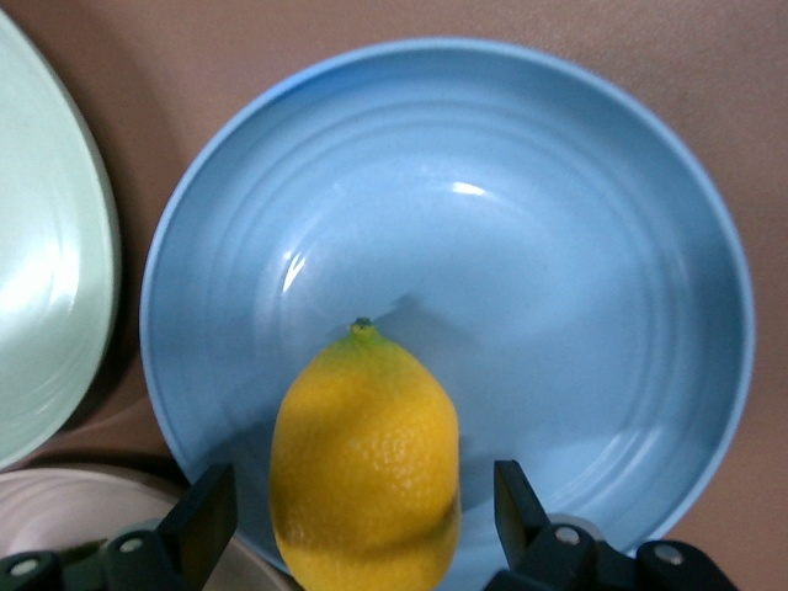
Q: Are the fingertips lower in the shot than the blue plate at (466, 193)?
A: Yes
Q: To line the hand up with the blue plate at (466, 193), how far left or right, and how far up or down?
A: Right 3.3 cm and up 9.4 cm
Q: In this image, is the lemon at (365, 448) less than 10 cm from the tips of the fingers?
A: Yes
